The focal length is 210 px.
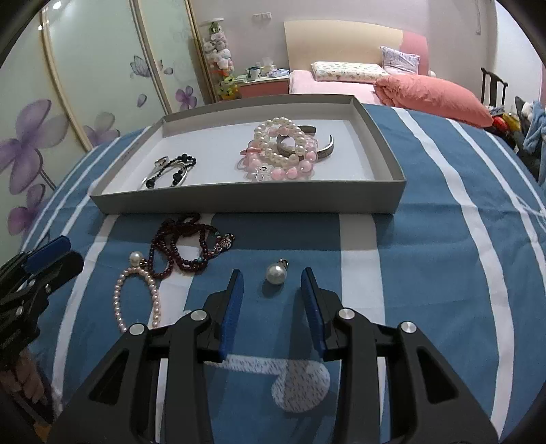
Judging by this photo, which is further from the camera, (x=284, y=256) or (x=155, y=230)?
(x=155, y=230)

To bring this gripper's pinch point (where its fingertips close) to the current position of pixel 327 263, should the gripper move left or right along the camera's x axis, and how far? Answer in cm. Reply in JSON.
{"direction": "right", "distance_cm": 3.5}

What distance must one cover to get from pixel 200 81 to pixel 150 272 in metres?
2.217

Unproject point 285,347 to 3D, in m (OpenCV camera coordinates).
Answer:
(0.007, 0.071, 0.105)

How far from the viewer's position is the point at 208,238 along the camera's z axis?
6.33 inches

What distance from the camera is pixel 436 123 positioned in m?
0.258

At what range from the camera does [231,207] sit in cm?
16.7

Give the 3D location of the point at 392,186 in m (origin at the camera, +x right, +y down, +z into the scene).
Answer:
(0.084, -0.025, 0.130)

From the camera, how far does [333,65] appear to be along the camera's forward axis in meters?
1.405

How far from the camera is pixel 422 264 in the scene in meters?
0.121

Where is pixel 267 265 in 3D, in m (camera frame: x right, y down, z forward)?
(-0.004, 0.030, 0.140)

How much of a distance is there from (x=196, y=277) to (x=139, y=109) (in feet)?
4.730

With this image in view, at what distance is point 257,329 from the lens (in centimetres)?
11.4

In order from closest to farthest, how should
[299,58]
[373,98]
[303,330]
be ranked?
[303,330] → [373,98] → [299,58]

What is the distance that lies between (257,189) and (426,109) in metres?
1.139

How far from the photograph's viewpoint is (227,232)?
162mm

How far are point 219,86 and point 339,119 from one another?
79.05 inches

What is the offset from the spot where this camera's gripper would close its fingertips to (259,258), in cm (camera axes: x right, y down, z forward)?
(-1.0, -1.1, 1.5)

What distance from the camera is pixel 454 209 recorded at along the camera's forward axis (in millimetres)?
144

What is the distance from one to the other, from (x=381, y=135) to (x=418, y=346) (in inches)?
7.24

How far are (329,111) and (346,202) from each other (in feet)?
0.633

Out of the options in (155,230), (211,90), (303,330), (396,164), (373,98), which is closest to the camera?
(303,330)

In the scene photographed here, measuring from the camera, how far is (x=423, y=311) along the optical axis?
0.100 m

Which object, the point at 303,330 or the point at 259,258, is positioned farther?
the point at 259,258

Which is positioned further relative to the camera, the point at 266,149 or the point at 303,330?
the point at 266,149

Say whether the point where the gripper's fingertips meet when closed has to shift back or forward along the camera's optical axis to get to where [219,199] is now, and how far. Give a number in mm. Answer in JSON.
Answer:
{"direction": "forward", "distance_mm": 30}

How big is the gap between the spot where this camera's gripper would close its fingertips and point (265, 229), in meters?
0.044
